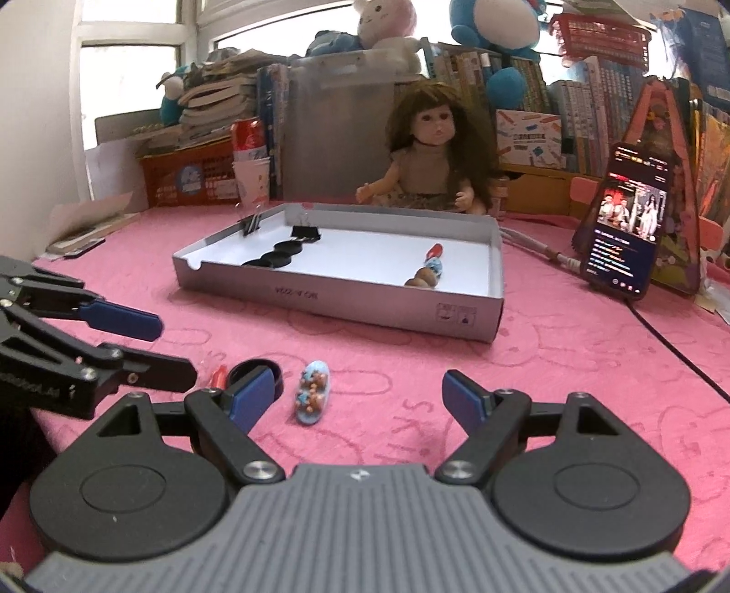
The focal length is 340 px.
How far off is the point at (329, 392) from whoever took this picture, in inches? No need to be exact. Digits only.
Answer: 8
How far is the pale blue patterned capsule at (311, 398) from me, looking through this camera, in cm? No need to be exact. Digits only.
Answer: 17
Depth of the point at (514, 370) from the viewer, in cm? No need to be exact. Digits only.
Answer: 20
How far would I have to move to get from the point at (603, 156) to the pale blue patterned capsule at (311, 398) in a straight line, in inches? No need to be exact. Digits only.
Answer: 24
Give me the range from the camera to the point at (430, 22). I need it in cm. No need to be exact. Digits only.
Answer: 56
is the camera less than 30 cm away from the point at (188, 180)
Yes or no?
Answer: no
